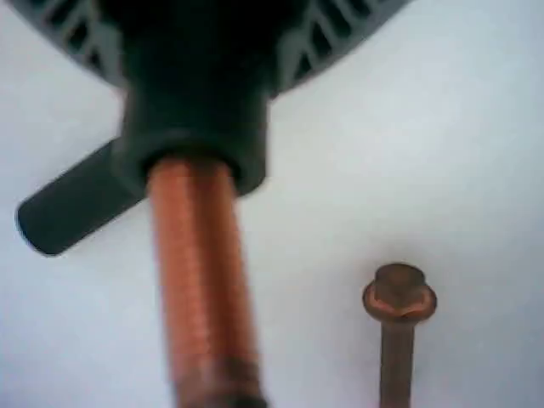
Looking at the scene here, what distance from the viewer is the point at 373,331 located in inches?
8.24

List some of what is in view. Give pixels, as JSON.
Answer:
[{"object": "white sheet", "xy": [442, 127]}, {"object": "sleeve", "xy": [195, 127]}]

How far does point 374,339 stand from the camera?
0.686ft

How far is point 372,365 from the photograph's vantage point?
0.679 ft
